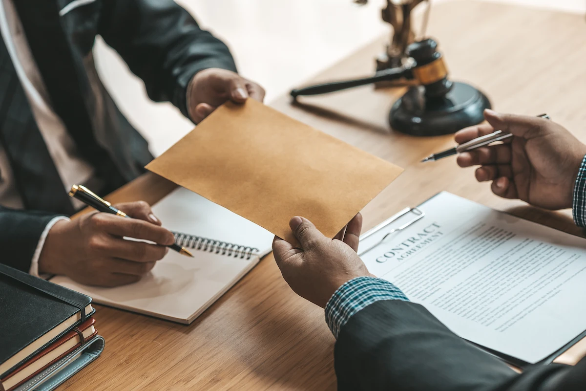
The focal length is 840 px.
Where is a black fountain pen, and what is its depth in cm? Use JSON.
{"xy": [110, 209], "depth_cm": 85.5}
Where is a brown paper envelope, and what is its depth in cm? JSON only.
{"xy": [275, 169], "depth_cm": 82.0}
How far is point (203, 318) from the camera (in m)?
0.806
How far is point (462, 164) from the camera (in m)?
0.918
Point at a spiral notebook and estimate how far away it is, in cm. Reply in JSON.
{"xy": [184, 273], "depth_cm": 85.0}
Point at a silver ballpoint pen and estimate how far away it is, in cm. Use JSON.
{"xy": [474, 143], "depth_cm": 90.7}
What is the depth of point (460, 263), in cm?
80.3
